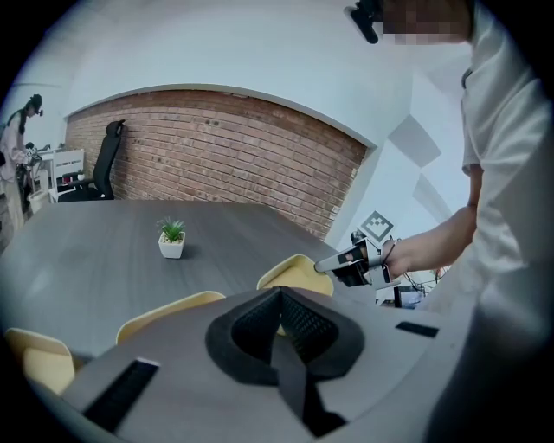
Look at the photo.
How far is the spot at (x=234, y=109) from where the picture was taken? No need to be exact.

0.70 meters

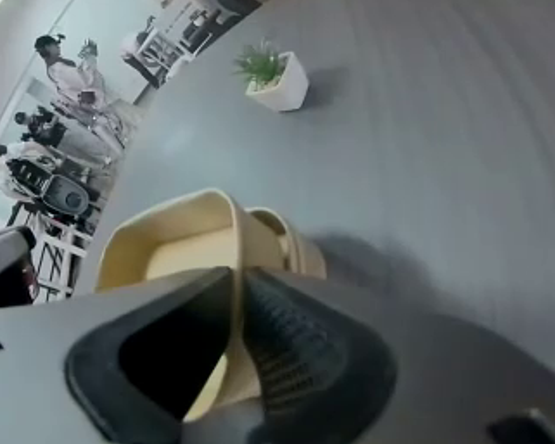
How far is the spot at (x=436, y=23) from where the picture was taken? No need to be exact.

0.18 meters

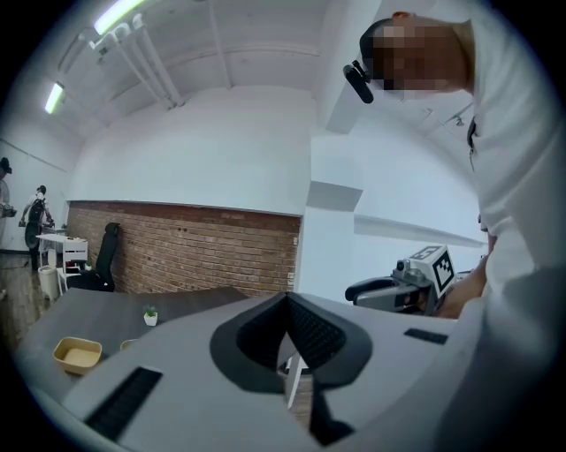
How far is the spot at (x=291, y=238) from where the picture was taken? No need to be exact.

1.16 meters

